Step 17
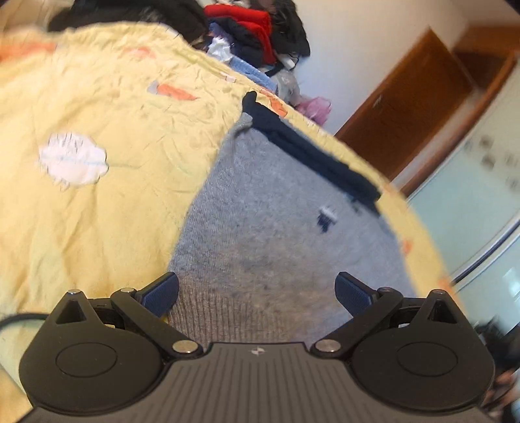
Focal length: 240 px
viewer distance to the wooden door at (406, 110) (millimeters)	2127
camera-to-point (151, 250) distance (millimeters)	153
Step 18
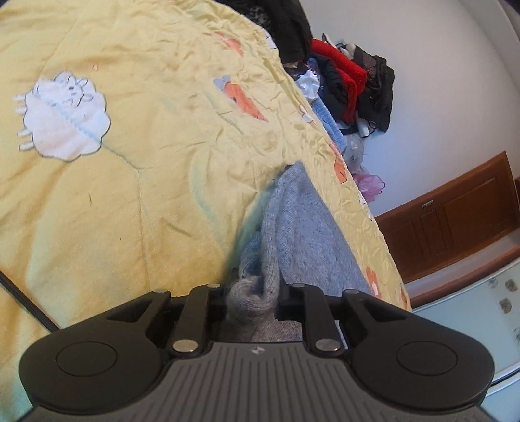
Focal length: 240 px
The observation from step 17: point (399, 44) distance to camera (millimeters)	1738
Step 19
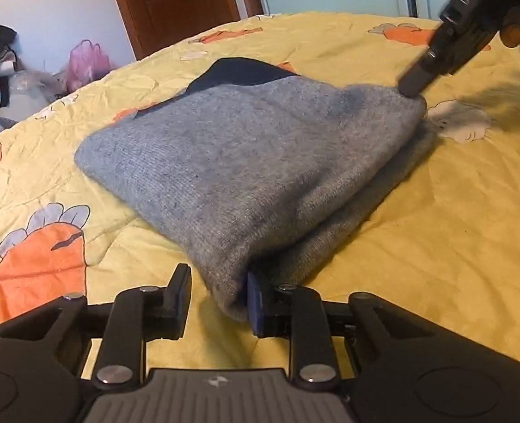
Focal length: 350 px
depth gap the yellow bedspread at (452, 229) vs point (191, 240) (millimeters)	25
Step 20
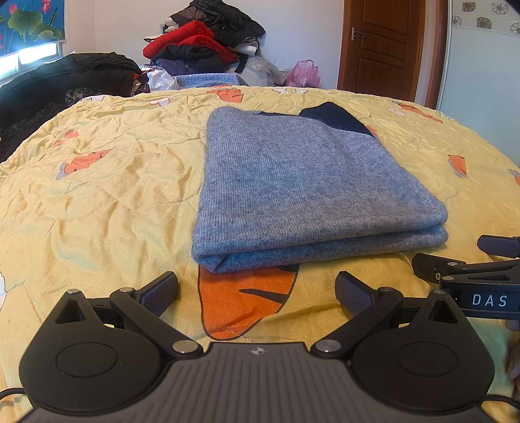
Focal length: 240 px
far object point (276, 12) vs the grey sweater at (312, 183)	point (276, 12)
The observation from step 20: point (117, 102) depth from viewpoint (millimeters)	528
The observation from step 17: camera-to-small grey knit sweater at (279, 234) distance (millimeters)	249
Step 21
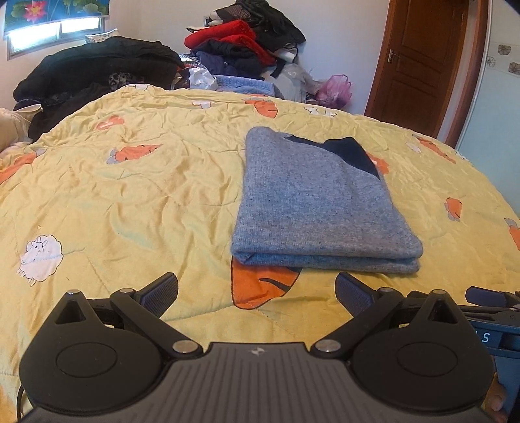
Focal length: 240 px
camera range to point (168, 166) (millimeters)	330
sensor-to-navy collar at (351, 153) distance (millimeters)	350
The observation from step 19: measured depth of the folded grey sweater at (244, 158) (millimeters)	190
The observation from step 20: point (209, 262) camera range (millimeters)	147
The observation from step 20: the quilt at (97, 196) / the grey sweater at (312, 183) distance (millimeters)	209
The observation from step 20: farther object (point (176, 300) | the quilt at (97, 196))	quilt at (97, 196)
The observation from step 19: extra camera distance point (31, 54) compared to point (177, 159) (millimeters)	1574
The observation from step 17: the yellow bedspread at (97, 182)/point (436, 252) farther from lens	point (436, 252)
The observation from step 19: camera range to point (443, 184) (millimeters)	208
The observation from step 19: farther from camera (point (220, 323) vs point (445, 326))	point (220, 323)
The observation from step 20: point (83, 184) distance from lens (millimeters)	229
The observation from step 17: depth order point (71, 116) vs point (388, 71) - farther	point (388, 71)
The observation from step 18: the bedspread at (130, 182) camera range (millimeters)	124
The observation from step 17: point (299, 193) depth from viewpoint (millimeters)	336
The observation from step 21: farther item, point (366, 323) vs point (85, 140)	point (85, 140)
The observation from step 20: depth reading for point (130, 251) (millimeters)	161
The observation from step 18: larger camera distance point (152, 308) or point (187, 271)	point (187, 271)
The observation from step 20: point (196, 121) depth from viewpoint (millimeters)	387
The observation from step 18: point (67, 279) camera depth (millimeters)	78
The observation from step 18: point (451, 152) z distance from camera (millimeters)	1813
